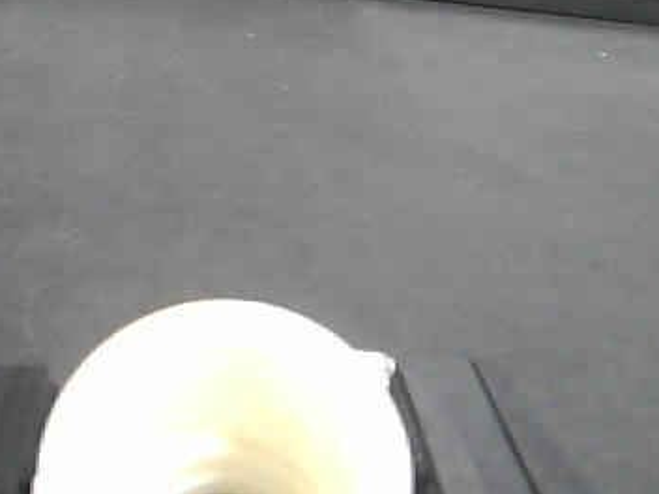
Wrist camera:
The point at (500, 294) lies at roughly 0.621 m from the camera.
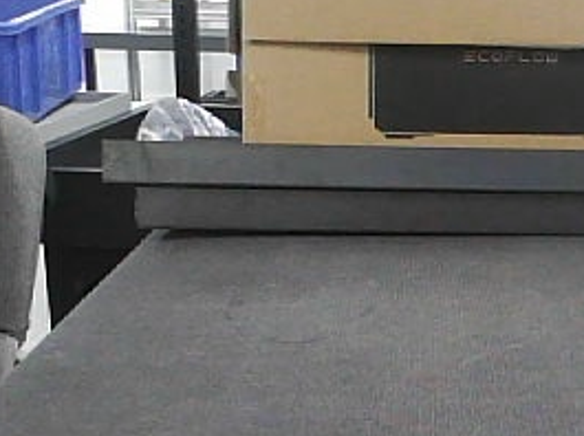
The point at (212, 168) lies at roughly 0.937 m from the camera.
